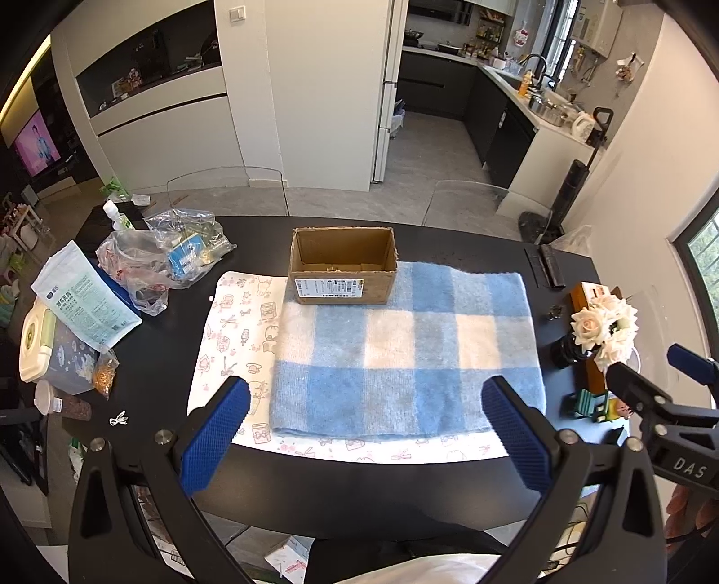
1. Give a pixel on any crumpled plastic bags, and its distance along the optical axis in meters. (Use 'none' if it's out of view.)
(157, 258), 0.59 m
